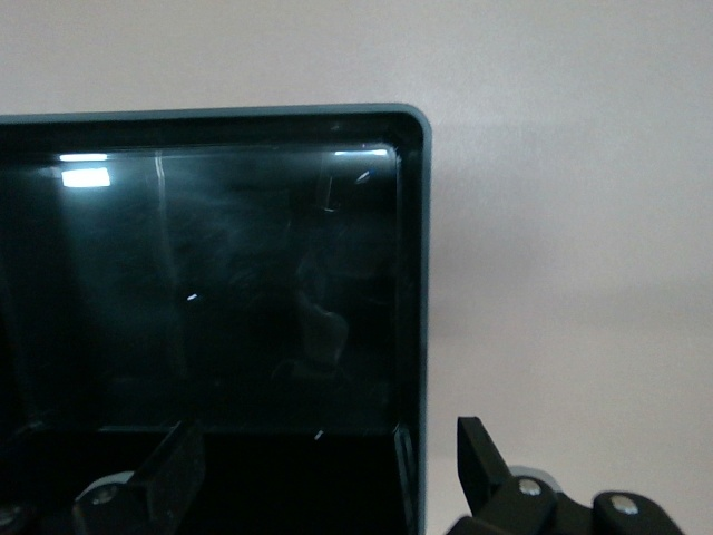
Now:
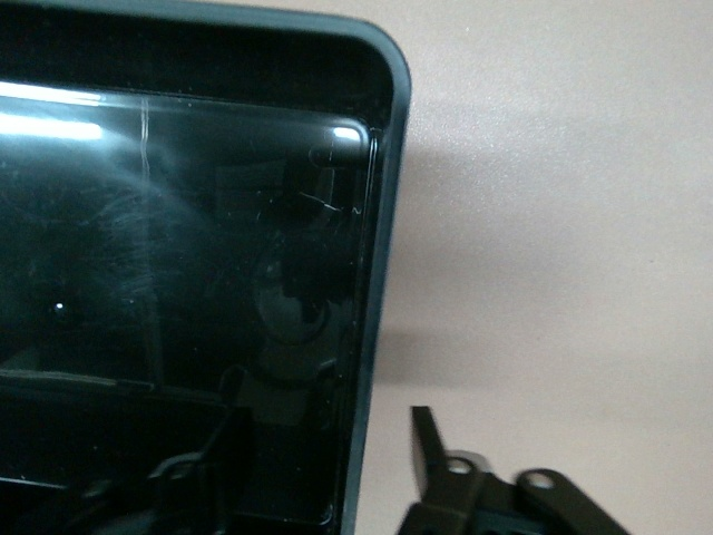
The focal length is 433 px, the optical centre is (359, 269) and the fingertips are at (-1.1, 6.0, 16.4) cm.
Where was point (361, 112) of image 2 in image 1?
[386, 137]
